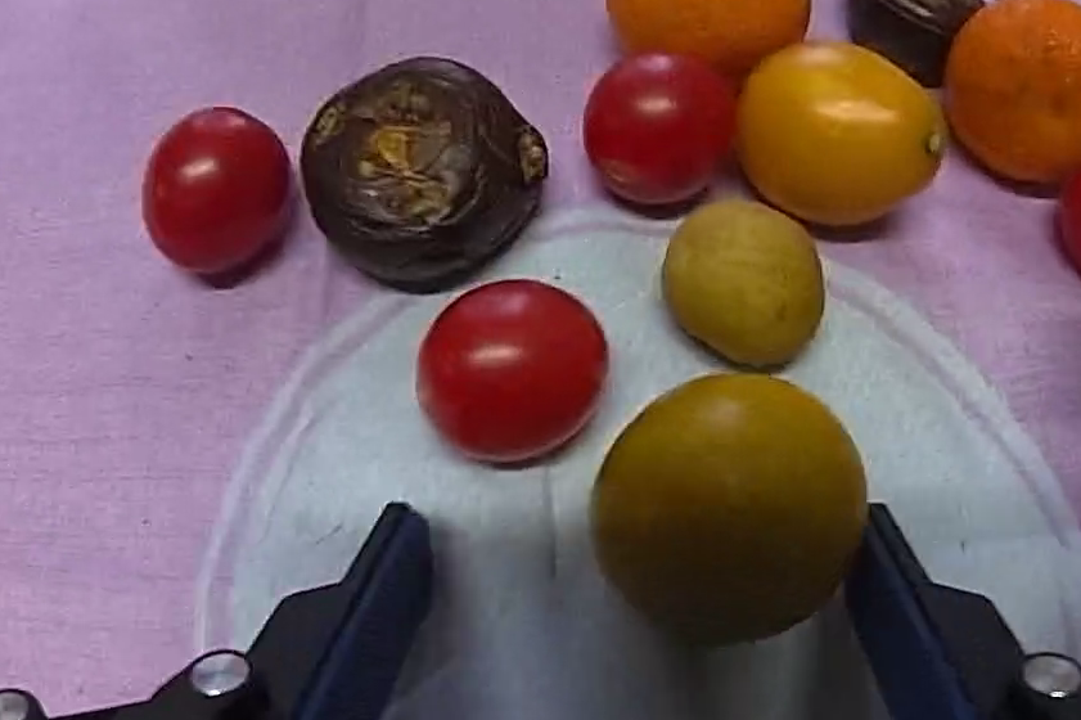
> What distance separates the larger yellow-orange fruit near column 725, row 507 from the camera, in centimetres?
9.5 cm
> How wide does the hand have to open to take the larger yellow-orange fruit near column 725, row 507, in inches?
1.5 in
